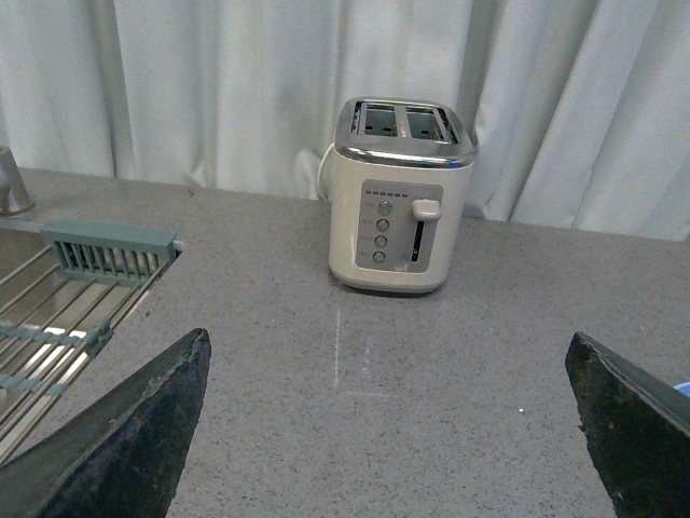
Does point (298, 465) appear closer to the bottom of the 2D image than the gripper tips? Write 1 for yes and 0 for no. 1
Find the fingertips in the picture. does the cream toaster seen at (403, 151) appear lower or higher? higher
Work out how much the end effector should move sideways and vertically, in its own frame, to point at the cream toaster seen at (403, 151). 0.051 m right, 0.048 m down
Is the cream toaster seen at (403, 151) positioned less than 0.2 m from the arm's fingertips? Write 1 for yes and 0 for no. 0
